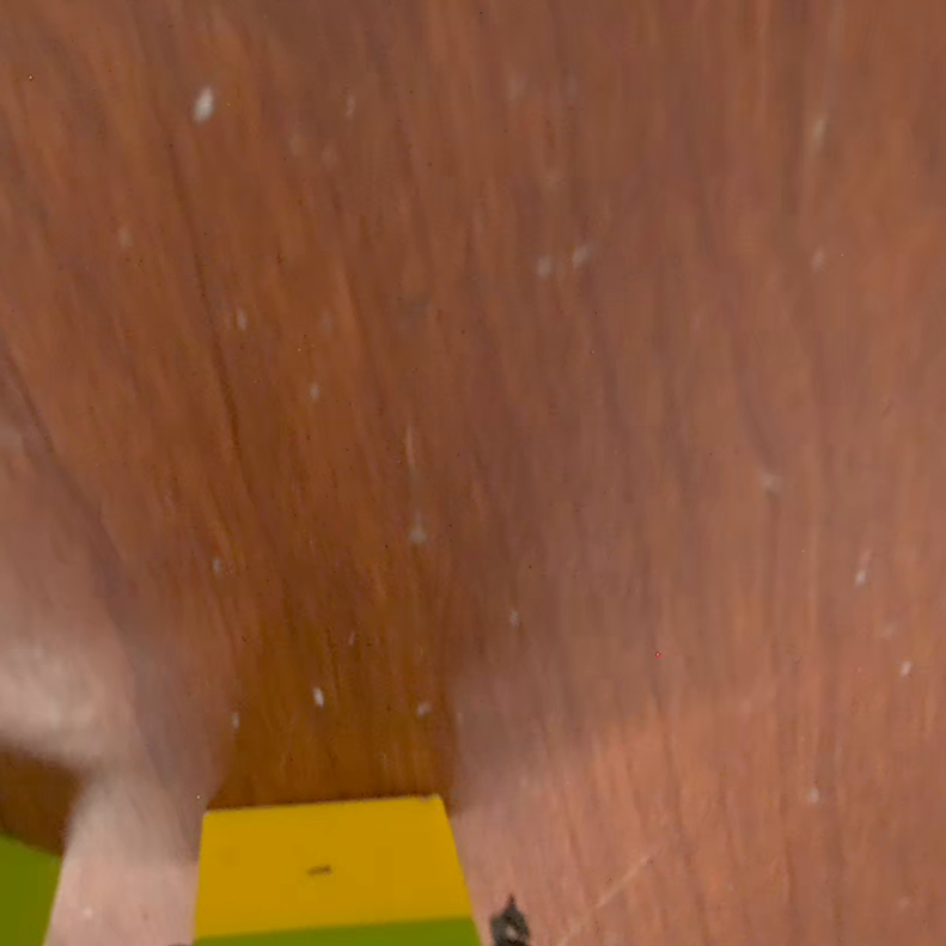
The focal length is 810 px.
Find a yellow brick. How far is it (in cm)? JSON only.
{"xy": [301, 866], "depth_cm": 9.4}
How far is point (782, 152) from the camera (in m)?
0.082
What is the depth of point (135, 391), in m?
0.082
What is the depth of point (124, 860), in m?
0.104
